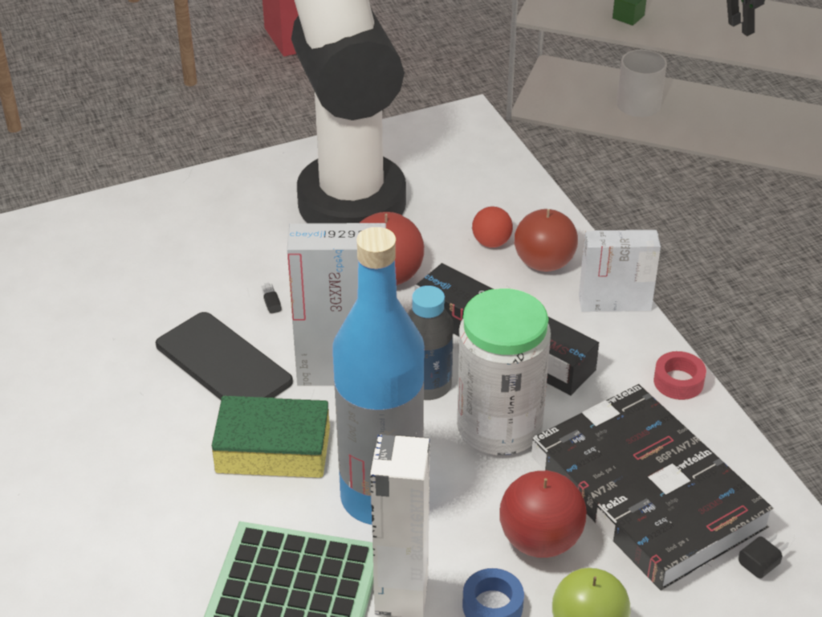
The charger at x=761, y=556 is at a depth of 1.27 metres.
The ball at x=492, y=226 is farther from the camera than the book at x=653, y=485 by 0.26 metres.
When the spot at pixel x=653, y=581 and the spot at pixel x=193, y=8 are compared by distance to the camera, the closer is the spot at pixel x=653, y=581.
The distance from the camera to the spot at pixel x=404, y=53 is 3.22 metres.
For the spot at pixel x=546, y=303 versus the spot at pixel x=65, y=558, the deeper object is the spot at pixel x=546, y=303.
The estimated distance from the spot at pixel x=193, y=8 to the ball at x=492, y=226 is 1.97 metres.
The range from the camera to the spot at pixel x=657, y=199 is 2.84 metres.
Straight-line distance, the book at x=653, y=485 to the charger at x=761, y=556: 0.11 metres.
